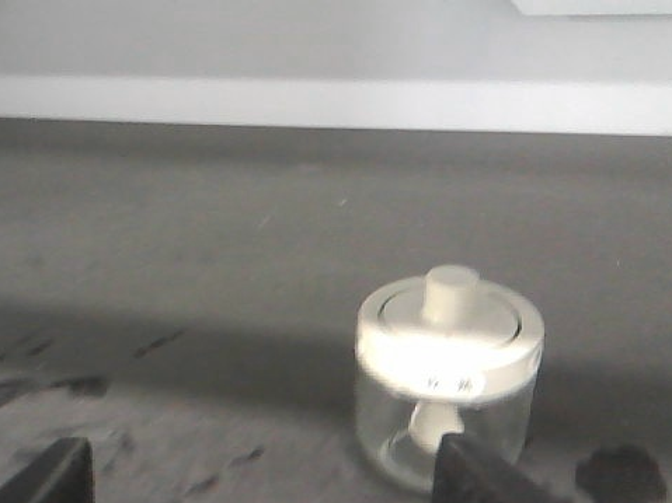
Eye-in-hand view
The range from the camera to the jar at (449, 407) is 0.299 m.
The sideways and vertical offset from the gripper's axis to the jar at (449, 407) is 0.081 m right and 0.074 m down.
